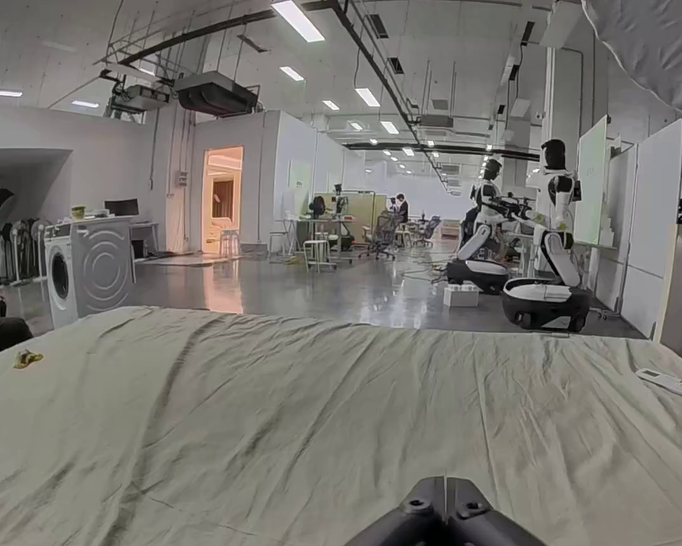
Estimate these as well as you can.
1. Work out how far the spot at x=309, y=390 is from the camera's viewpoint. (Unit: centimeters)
Looks like 63.8 cm.
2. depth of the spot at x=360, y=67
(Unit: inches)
About 271.3 in.
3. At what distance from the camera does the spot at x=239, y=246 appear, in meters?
About 7.333 m.
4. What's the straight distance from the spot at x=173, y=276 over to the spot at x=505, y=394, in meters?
Estimated: 5.780 m.
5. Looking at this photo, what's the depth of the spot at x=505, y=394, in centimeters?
Estimated at 58.1 cm.
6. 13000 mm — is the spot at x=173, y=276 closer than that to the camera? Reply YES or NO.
YES
